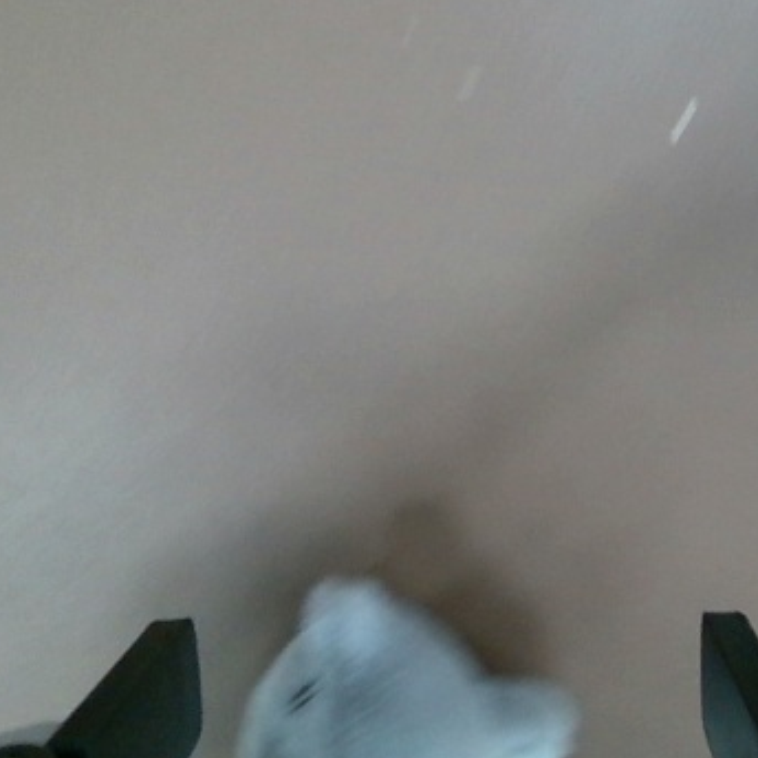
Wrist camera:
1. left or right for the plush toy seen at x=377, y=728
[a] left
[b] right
a
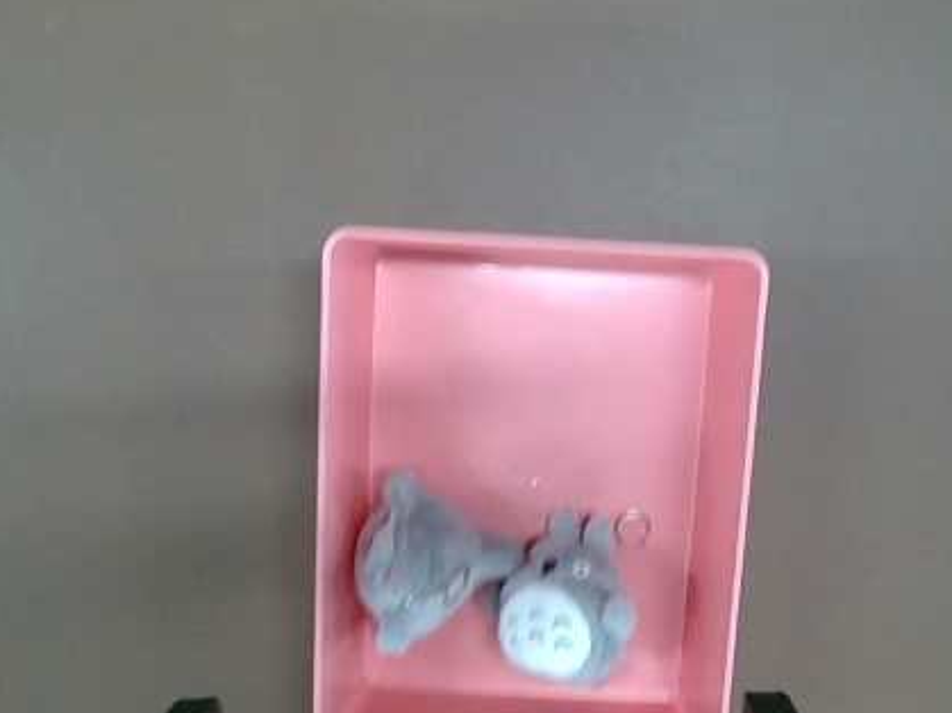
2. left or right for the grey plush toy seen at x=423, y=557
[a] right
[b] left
b
